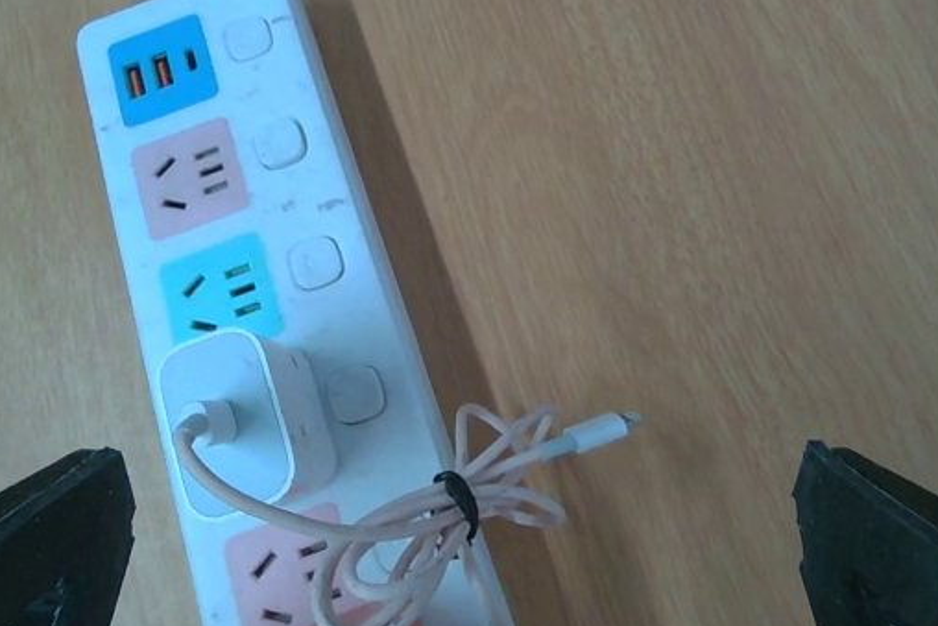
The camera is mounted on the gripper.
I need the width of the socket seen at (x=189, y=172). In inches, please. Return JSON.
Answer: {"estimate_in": 1.3}
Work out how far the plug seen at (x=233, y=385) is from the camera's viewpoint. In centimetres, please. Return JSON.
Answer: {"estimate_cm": 17.0}
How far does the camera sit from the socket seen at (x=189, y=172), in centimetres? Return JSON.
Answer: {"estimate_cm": 23.3}
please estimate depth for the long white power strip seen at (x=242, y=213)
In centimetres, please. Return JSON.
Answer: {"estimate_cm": 22.7}
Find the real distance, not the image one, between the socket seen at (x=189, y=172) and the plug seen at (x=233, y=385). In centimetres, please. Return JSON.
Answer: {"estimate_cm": 9.0}
